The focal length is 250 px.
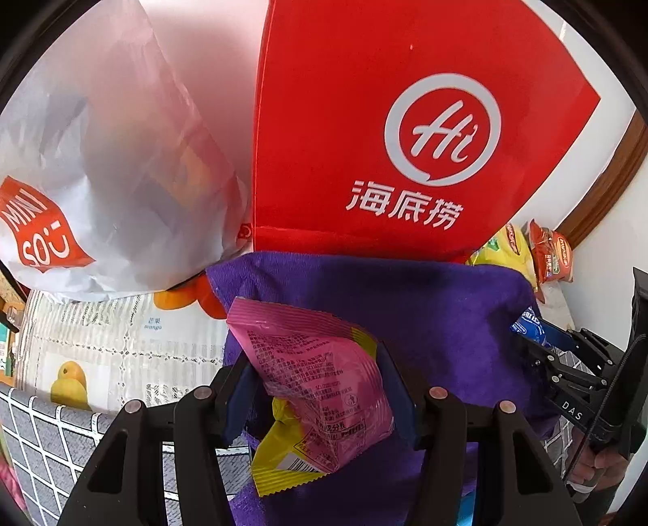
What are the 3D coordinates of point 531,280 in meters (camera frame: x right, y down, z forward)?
(0.323, -0.002, 0.279)

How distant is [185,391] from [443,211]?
23.9 cm

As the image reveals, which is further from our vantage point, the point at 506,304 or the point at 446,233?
the point at 506,304

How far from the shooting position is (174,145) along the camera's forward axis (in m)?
0.110

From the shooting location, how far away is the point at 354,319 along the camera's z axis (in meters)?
0.206

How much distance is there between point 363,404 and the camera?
0.324 ft

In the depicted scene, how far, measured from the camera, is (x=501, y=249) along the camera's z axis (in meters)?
0.258

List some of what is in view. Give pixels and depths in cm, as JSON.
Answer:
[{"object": "pink snack packet", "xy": [312, 384], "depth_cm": 9.5}]

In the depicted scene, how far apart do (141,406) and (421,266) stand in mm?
227

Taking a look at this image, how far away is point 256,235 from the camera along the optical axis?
0.188 metres

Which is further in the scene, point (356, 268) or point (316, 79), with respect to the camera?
point (356, 268)

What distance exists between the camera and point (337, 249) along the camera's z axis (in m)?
0.205

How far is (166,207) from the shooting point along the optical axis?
0.124 metres

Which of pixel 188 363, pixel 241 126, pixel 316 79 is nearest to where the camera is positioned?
pixel 316 79

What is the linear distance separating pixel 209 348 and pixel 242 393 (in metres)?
0.109

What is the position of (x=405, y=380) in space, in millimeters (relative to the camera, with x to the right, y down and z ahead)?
(31, 35, 80)

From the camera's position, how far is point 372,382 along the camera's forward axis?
4.21 inches

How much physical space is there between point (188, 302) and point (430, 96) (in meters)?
0.226
